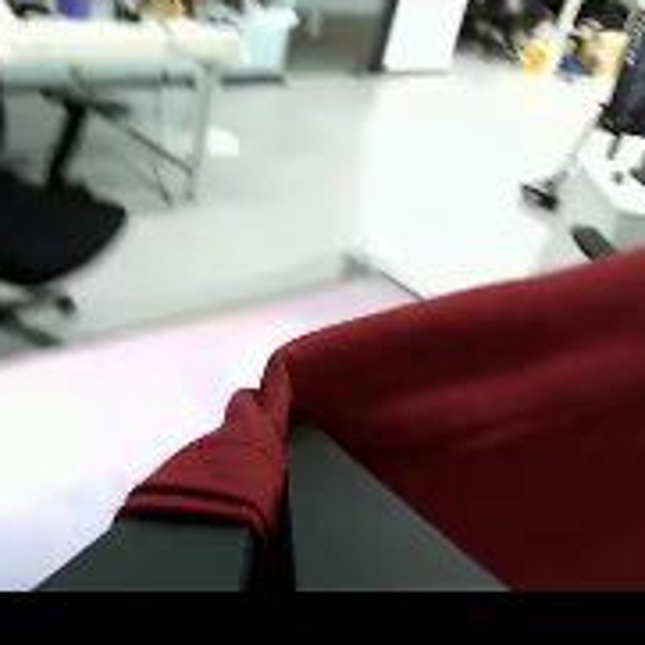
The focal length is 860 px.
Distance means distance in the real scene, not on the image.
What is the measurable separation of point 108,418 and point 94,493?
0.146m

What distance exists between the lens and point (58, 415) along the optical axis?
43.15 inches

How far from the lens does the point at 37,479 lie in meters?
0.987

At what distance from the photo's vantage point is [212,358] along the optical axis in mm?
1283

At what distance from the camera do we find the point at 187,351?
1.289m

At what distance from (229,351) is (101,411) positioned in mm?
254

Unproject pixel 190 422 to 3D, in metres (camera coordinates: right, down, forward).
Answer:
(-0.176, 0.133, 1.136)

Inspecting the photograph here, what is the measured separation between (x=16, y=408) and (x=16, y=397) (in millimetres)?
24

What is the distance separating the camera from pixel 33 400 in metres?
1.114

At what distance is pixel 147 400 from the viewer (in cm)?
116.0

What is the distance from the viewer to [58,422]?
3.561 feet

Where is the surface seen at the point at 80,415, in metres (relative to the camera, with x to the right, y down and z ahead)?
(-0.316, 0.121, 1.104)

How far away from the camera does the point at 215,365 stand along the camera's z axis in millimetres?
1266

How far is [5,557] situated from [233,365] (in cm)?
48.0

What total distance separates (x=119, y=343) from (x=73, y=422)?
205 mm

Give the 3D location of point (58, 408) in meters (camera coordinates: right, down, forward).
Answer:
(-0.347, 0.113, 1.110)

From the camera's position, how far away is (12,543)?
0.894 meters
